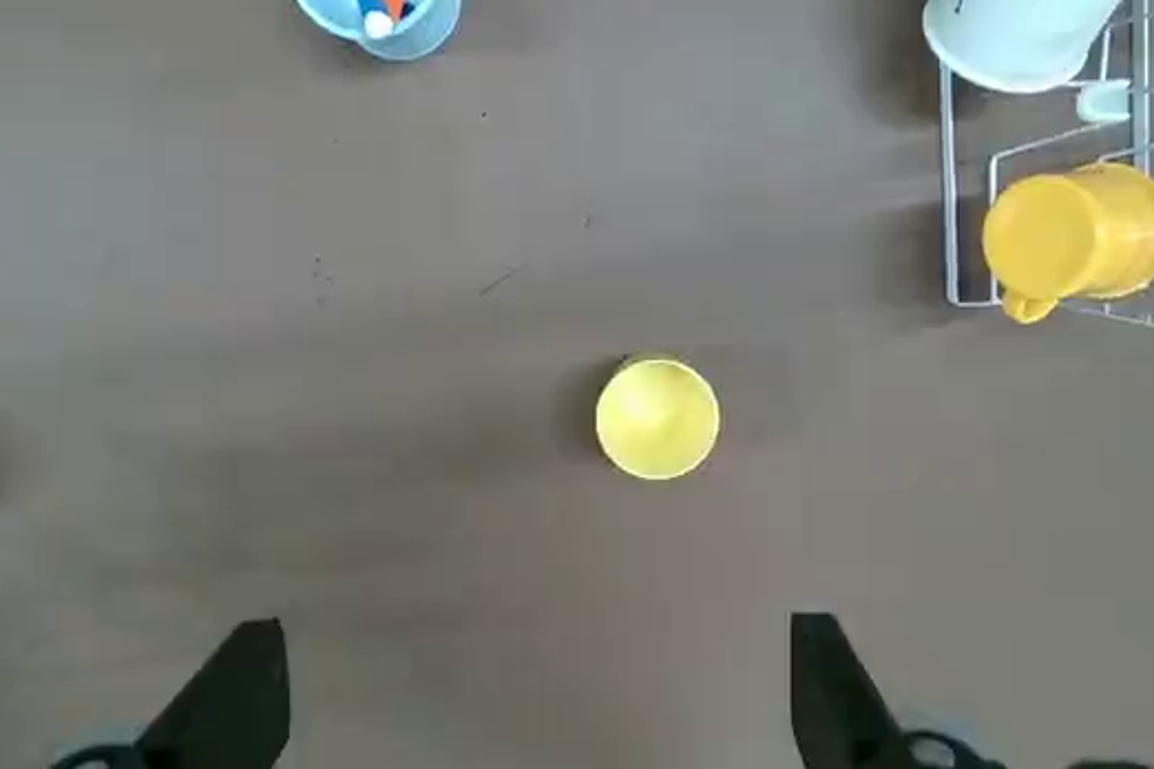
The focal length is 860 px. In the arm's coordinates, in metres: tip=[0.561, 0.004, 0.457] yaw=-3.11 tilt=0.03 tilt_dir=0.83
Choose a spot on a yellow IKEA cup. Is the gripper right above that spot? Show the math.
Yellow IKEA cup: pixel (1084, 233)
Spot straight below the gripper: (597, 309)
Gap right in the image ≈ 0.250 m
Gap up in the image ≈ 0.057 m
Image right, in the arm's axes = (cos(yaw), sin(yaw)) = (cos(-3.11), sin(-3.11)) = (-1.000, -0.032)
Image up, in the arm's axes = (-sin(yaw), cos(yaw)) = (0.032, -1.000)
Move = gap right * image right + gap up * image up = 0.250 * (-1.000, -0.032) + 0.057 * (0.032, -1.000) = (-0.248, -0.065) m
New position = tip + move = (0.561, 0.004) + (-0.248, -0.065) = (0.313, -0.061) m
Length of the move = sqrt((-0.248)^2 + (-0.065)^2) = 0.256 m
Lined up (within 0.02 m)? 0.256 >= 0.02, so no
